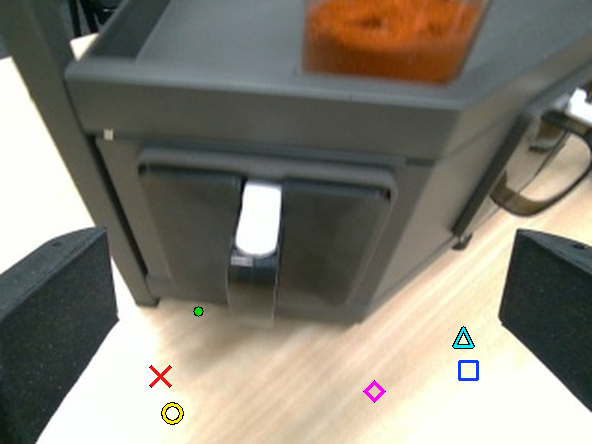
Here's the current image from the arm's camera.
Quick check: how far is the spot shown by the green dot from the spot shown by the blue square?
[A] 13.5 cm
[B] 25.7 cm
[A] 13.5 cm
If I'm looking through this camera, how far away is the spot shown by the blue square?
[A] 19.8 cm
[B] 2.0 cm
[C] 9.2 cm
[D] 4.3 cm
[A] 19.8 cm
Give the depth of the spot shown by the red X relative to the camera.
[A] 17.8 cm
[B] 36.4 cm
[A] 17.8 cm
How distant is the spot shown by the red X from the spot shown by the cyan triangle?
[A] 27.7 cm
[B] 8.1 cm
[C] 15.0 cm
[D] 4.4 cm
[C] 15.0 cm
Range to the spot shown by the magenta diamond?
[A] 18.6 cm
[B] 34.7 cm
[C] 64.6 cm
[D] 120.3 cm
[A] 18.6 cm
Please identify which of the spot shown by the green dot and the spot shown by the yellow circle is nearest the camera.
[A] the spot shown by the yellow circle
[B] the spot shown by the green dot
[A] the spot shown by the yellow circle
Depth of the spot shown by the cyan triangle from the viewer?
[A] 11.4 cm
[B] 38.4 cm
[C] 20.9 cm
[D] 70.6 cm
[C] 20.9 cm
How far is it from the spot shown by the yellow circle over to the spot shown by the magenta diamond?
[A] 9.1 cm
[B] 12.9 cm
[A] 9.1 cm
